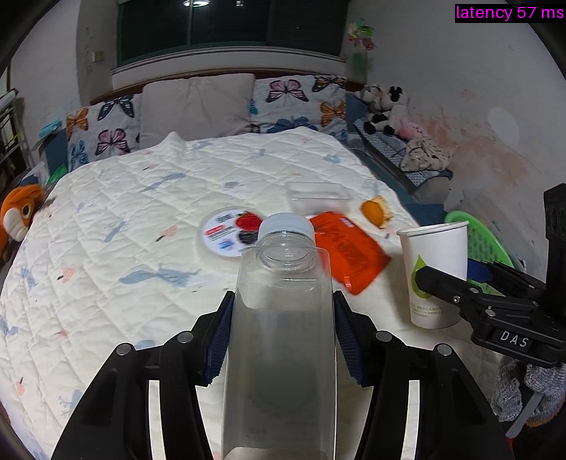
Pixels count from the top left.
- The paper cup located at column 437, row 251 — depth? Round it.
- 13 cm.
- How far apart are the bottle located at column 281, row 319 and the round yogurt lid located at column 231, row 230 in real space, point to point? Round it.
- 16 cm.
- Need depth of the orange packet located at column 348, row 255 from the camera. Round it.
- 24 cm.
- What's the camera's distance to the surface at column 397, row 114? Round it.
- 98 cm.
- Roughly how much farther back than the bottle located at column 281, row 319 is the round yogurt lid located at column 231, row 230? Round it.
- 14 cm.
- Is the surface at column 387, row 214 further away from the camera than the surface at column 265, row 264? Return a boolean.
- True
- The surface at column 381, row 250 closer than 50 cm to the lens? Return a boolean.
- True
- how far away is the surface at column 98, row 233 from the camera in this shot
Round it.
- 24 cm.
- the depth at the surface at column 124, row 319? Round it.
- 17 cm.
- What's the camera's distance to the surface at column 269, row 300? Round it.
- 10 cm.
